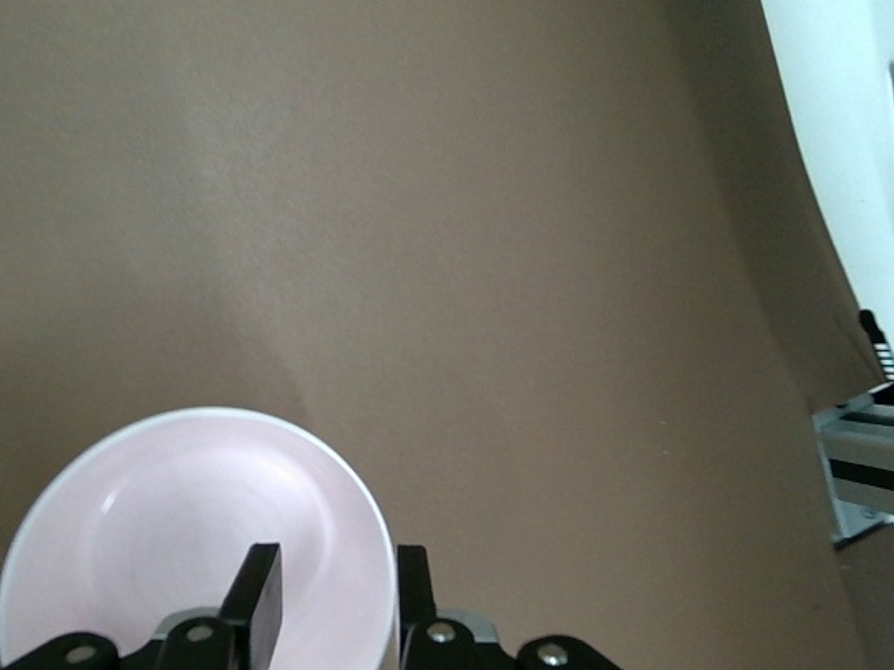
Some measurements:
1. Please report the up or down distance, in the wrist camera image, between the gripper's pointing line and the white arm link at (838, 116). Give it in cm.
16.3 centimeters up
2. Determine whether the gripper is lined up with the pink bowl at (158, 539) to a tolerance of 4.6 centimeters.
no
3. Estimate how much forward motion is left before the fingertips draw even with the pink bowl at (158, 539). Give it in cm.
6.6 centimeters
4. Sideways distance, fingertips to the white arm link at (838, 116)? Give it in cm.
25.0 centimeters right
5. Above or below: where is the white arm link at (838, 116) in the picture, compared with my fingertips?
above
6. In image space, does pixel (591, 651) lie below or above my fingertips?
below
